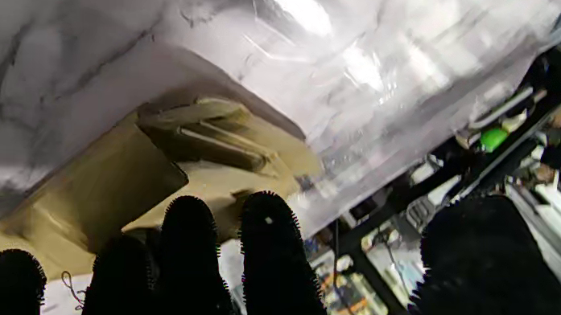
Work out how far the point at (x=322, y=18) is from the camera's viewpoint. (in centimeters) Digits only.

17.6

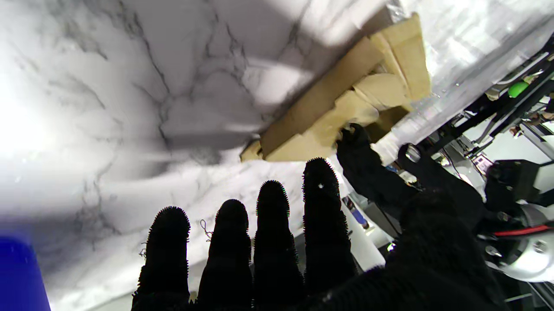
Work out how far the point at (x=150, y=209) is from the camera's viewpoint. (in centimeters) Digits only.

20.0

